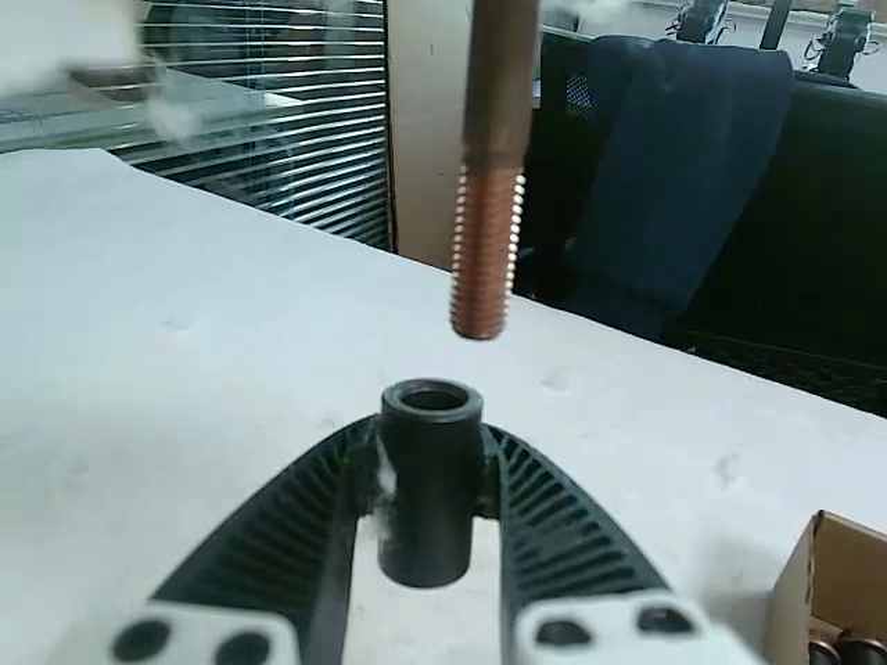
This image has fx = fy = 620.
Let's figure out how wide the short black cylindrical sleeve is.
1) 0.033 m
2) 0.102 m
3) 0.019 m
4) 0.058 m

3) 0.019 m

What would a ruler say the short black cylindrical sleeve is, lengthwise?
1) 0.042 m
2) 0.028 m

1) 0.042 m

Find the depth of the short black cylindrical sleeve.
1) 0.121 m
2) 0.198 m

1) 0.121 m

